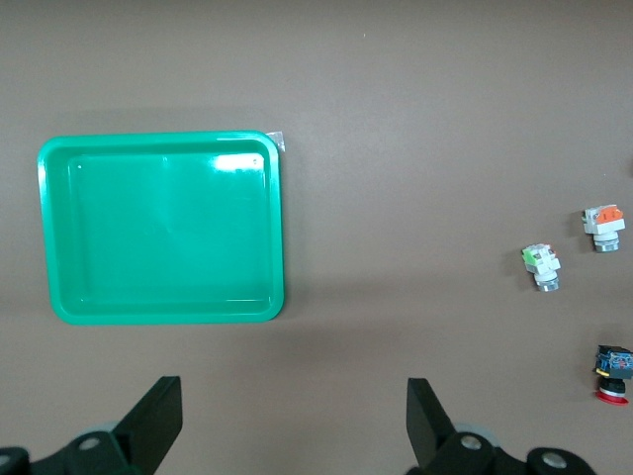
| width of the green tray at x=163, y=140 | 326 mm |
